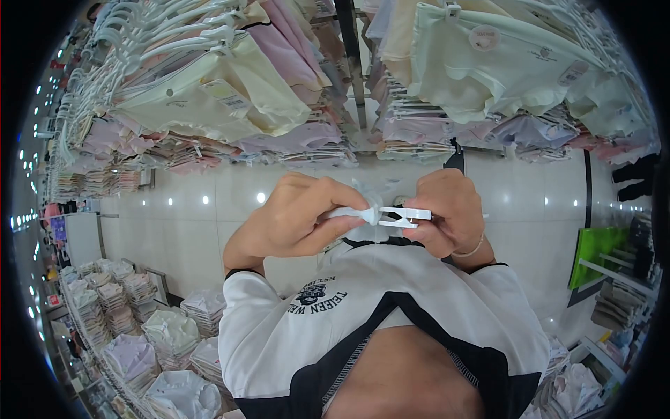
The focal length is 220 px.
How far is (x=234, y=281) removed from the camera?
255mm

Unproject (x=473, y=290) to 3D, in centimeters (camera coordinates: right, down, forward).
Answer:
(16.2, 9.5, 21.7)

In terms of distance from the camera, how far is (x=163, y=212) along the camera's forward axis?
151.6 centimetres

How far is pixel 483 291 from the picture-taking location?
21.1 cm

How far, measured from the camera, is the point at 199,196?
1.407 m

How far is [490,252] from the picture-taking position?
27.5 centimetres

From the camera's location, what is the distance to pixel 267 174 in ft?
4.931

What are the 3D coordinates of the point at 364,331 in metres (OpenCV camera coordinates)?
(0.021, 0.114, 0.184)

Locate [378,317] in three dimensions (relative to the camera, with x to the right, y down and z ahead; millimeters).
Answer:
(35, 105, 195)

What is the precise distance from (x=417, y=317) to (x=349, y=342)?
0.230 ft

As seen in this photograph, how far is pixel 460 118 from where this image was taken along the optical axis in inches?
11.20

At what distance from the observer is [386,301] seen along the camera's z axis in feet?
0.695

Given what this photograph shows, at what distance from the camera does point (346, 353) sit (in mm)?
164
